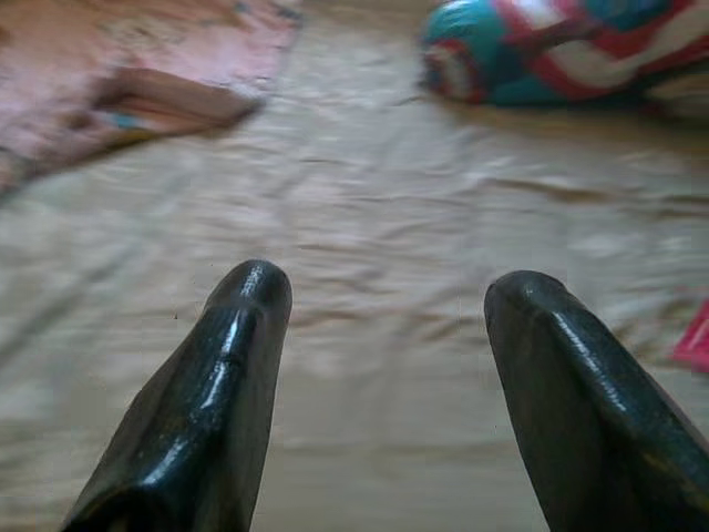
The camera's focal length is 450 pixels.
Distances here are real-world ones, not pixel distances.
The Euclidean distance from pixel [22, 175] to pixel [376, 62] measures 0.739 m.
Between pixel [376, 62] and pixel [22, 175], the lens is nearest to pixel [22, 175].
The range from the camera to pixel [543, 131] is 0.860 m.
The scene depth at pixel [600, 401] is 0.061 m.
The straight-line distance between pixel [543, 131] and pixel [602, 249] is 0.335 m.
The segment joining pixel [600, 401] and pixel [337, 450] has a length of 0.358 m.
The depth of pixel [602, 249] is 0.626 m.
